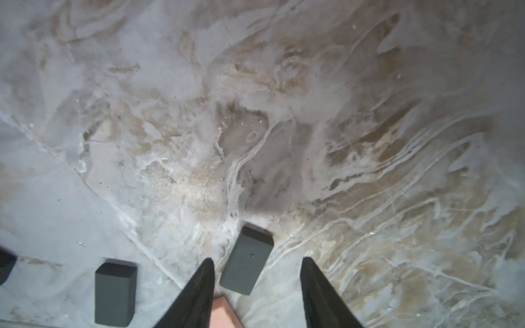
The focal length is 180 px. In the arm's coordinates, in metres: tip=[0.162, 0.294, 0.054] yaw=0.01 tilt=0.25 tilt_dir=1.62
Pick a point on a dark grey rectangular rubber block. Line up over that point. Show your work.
Dark grey rectangular rubber block: at (254, 244)
Where the gripper would land: (260, 224)
Gap right in the picture ≈ -0.004 m
Gap up in the picture ≈ -0.009 m
Picture right, in the arm's axes = (cos(yaw), sin(yaw)) = (cos(0.01), sin(0.01)) = (1.000, 0.010)
Picture up, in the arm's axes = (-sin(yaw), cos(yaw)) = (-0.010, 1.000)
Move = gap right × picture right + gap up × picture up = -0.004 × (1.000, 0.010) + (-0.009) × (-0.010, 1.000) = (-0.004, -0.009) m
Goal = tip + move = (0.162, 0.294) + (-0.004, -0.009) = (0.158, 0.285) m
Distance to move = √((-0.004)² + (-0.009)²) = 0.010 m
Already lined up (within 0.02 m)? 0.010 < 0.02, so yes
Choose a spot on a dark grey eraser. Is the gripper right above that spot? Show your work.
Dark grey eraser: at (115, 277)
Where the gripper would land: (260, 224)
Gap right in the picture ≈ -0.102 m
Gap up in the picture ≈ -0.032 m
Picture right, in the arm's axes = (cos(yaw), sin(yaw)) = (cos(0.01), sin(0.01)) = (1.000, 0.010)
Picture up, in the arm's axes = (-sin(yaw), cos(yaw)) = (-0.010, 1.000)
Move = gap right × picture right + gap up × picture up = -0.102 × (1.000, 0.010) + (-0.032) × (-0.010, 1.000) = (-0.102, -0.033) m
Goal = tip + move = (0.162, 0.294) + (-0.102, -0.033) = (0.060, 0.261) m
Distance to move = √((-0.102)² + (-0.033)²) = 0.107 m
Lined up (within 0.02 m)? 0.107 ≥ 0.02, so no
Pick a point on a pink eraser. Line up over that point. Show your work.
Pink eraser: at (223, 316)
Where the gripper would land: (260, 224)
Gap right in the picture ≈ -0.029 m
Gap up in the picture ≈ -0.068 m
Picture right, in the arm's axes = (cos(yaw), sin(yaw)) = (cos(0.01), sin(0.01)) = (1.000, 0.010)
Picture up, in the arm's axes = (-sin(yaw), cos(yaw)) = (-0.010, 1.000)
Move = gap right × picture right + gap up × picture up = -0.029 × (1.000, 0.010) + (-0.068) × (-0.010, 1.000) = (-0.028, -0.068) m
Goal = tip + move = (0.162, 0.294) + (-0.028, -0.068) = (0.134, 0.226) m
Distance to move = √((-0.028)² + (-0.068)²) = 0.074 m
Already lined up (within 0.02 m)? 0.074 ≥ 0.02, so no
